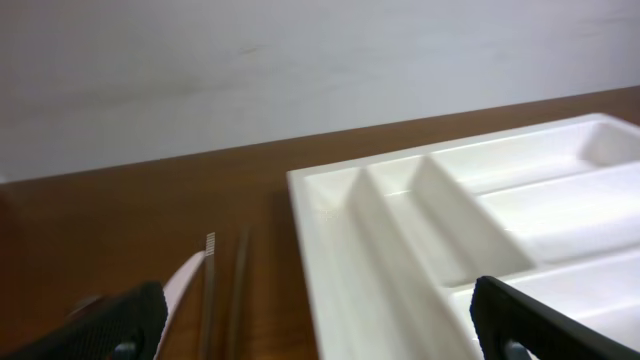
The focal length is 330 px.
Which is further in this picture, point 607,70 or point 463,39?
point 607,70

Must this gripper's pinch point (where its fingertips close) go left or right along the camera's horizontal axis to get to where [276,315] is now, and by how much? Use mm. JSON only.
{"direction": "left", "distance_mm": 38}

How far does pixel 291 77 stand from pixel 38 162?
0.49 meters

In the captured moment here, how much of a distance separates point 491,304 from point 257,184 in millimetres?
428

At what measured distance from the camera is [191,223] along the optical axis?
1.392ft

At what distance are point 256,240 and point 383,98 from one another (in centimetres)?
37.2

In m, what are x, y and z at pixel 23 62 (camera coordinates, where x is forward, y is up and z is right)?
(0.510, 0.188, -0.471)

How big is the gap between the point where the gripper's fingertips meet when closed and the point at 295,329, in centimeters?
20.2

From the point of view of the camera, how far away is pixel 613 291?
25.1cm

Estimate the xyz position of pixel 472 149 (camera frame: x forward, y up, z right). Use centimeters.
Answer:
(41.7, 4.1, 19.6)

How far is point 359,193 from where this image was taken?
1.305ft

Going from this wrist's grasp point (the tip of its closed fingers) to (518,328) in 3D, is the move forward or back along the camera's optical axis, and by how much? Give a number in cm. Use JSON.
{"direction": "back", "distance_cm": 2.1}

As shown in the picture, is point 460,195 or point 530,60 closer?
point 460,195

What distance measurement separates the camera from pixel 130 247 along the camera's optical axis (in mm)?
396

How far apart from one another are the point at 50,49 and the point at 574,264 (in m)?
0.72

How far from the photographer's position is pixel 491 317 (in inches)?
3.37

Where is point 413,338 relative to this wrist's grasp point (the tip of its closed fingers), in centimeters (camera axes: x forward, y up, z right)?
(16.0, -9.1, 7.4)

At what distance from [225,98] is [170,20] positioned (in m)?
0.14

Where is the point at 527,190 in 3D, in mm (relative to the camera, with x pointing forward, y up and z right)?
(332, -10, 213)

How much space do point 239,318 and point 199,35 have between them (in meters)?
0.44

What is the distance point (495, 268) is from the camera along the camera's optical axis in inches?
11.35

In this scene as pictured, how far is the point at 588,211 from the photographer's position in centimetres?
34.9

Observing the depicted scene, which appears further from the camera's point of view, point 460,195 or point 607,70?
point 607,70

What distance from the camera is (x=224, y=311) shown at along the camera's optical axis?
0.30 meters

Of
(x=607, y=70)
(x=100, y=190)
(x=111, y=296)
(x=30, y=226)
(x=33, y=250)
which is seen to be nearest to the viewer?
(x=111, y=296)

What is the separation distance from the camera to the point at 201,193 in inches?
19.20

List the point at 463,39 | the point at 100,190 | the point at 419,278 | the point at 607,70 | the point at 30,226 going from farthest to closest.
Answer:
the point at 607,70 → the point at 463,39 → the point at 100,190 → the point at 30,226 → the point at 419,278
